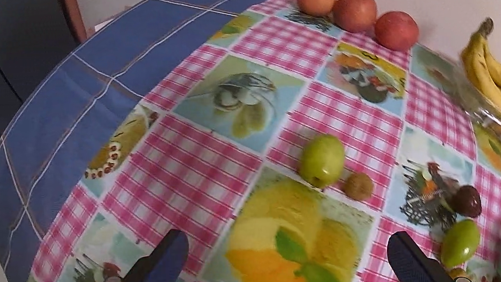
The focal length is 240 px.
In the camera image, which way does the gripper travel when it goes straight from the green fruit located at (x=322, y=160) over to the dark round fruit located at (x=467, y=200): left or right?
right
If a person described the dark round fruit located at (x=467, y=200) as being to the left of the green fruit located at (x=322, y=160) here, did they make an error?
yes
